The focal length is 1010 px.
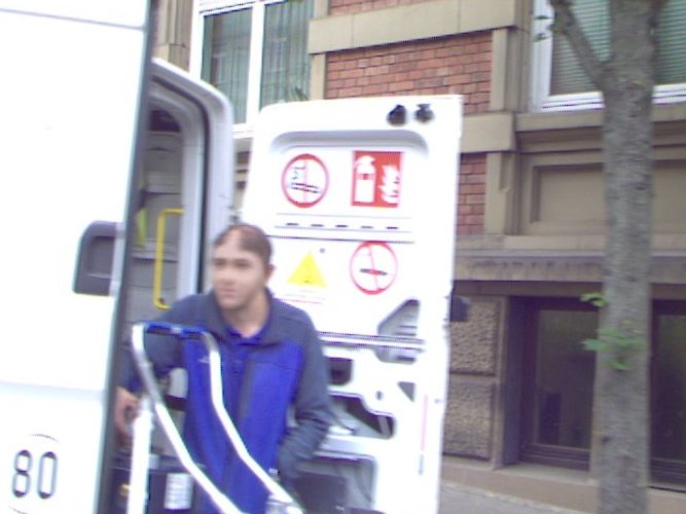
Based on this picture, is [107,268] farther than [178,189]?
No

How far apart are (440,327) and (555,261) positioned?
400 cm

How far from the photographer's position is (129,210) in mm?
2526

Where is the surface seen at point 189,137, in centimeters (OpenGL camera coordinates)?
(-57, 43, -383)

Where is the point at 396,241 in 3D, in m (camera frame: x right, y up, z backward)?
(0.19, 0.05, -3.53)

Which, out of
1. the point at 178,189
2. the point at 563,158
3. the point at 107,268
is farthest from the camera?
the point at 563,158

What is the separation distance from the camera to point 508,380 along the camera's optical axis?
301 inches

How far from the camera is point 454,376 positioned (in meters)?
3.39

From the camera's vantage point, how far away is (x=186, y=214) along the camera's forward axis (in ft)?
12.6

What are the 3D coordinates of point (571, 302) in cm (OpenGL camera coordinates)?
(173, -34, -764)

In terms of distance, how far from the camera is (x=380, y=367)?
3.45m

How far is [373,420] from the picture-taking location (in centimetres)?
349

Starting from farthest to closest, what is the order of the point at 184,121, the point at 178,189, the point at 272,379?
1. the point at 178,189
2. the point at 184,121
3. the point at 272,379

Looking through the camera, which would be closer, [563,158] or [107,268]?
[107,268]

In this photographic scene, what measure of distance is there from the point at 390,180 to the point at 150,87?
1177 mm

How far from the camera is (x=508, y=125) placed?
7734 millimetres

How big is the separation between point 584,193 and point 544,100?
807mm

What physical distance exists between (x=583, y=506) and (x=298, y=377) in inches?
179

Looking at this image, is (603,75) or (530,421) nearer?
(603,75)

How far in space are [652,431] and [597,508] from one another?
10.6 ft

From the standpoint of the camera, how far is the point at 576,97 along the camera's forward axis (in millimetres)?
7808

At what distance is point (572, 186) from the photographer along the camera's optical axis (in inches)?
302

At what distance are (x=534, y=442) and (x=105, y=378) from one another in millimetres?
5831
